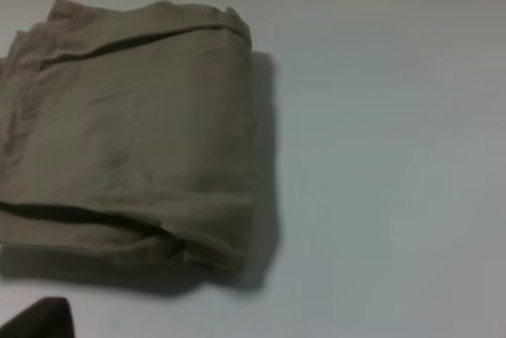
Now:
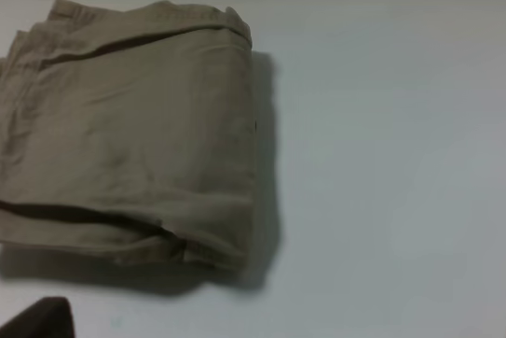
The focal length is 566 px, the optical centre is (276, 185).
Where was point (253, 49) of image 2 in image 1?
[253, 49]
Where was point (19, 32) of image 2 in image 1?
[19, 32]
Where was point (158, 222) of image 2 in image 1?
[157, 222]
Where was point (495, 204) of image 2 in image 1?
[495, 204]
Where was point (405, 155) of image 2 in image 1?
[405, 155]
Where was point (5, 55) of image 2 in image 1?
[5, 55]
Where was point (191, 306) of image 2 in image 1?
[190, 306]
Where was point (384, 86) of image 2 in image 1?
[384, 85]
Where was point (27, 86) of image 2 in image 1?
[27, 86]
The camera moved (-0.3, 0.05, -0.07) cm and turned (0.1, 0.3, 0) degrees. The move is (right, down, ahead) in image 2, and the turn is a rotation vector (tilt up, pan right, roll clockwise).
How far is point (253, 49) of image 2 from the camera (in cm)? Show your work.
Match in image 1: (253, 49)
Lens distortion: small
With the camera's turn undone = (253, 49) rotated by (-0.1, -0.3, 0) degrees = (250, 50)
Parallax in x = 250 - 253 = -3 px, too small to triangulate
Depth ~ 60.0 cm
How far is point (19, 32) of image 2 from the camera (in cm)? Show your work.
Match in image 1: (19, 32)
Lens distortion: small
With the camera's turn undone = (19, 32) rotated by (-0.1, -0.3, 0) degrees = (16, 33)
Parallax in x = 16 - 19 = -3 px, too small to triangulate
Depth ~ 56.2 cm
